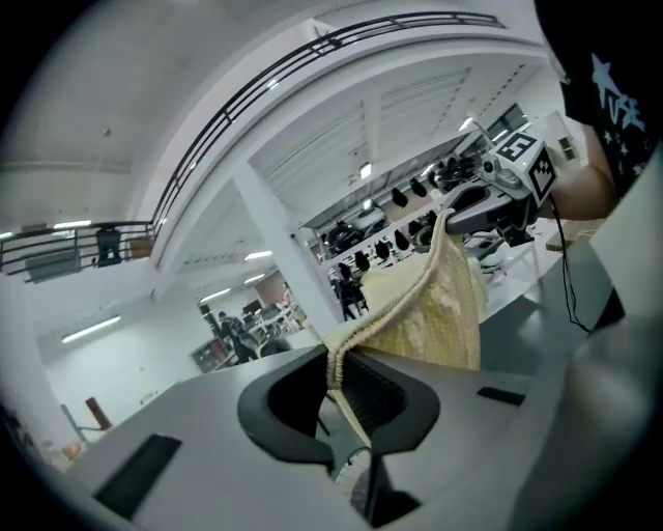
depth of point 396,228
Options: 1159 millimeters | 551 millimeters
1159 millimeters
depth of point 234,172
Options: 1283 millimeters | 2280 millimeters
1283 millimeters
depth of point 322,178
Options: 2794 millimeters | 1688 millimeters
2794 millimeters
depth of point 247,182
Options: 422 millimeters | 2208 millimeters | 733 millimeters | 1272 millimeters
1272 millimeters
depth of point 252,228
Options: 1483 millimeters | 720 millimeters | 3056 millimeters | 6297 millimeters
3056 millimeters
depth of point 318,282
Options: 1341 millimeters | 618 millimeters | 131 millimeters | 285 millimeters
1341 millimeters
